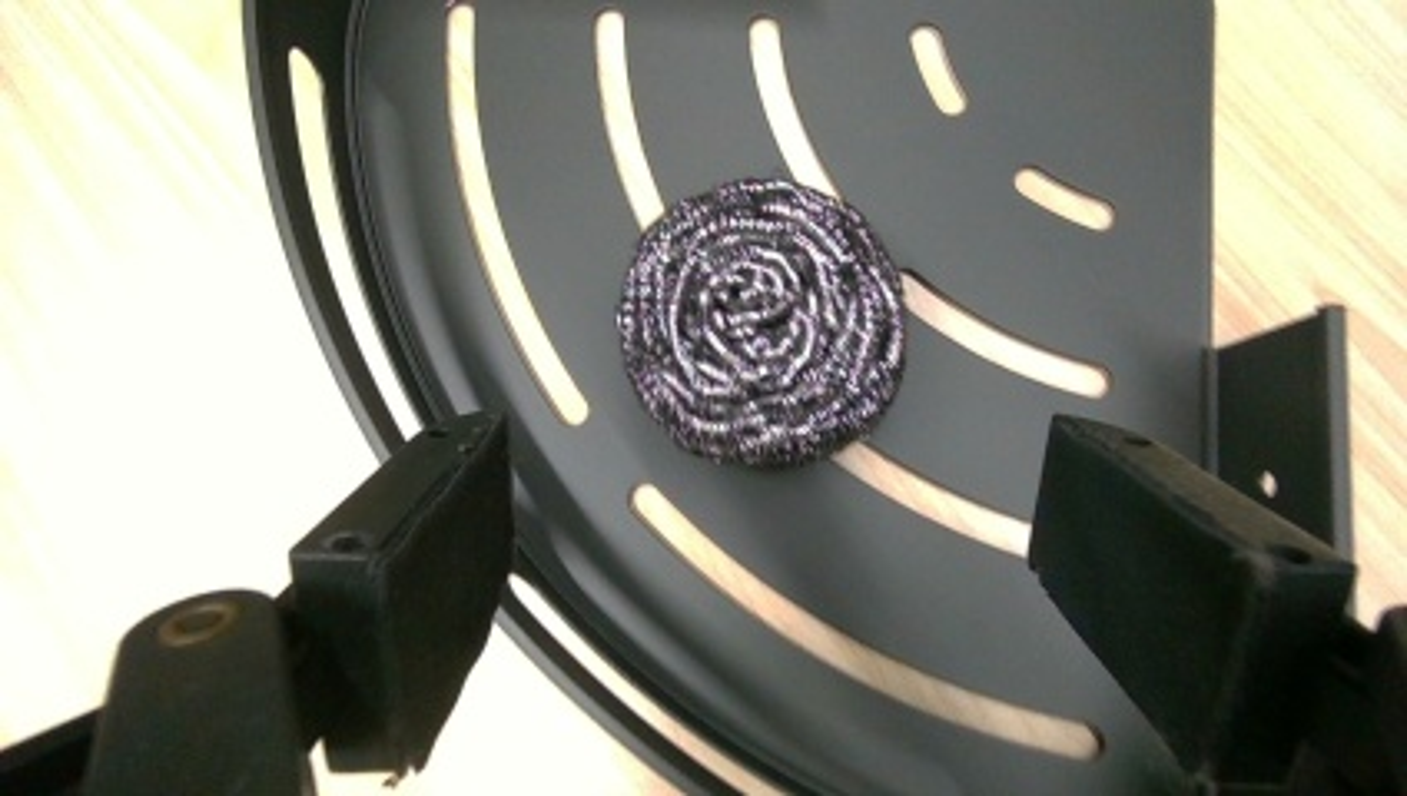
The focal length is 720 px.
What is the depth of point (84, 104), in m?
0.197
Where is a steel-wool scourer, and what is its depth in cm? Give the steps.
Location: (764, 320)
Opposite edges: (618, 323), (904, 323)
Size in pixels = 904 - 618 = 286 px
Physical size ≈ 5.5 cm
Distance = focal length × physical size / size in pixels = 720 × 5.5 / 286 = 13.8 cm
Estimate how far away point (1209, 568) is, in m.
0.068
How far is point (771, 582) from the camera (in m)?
0.168
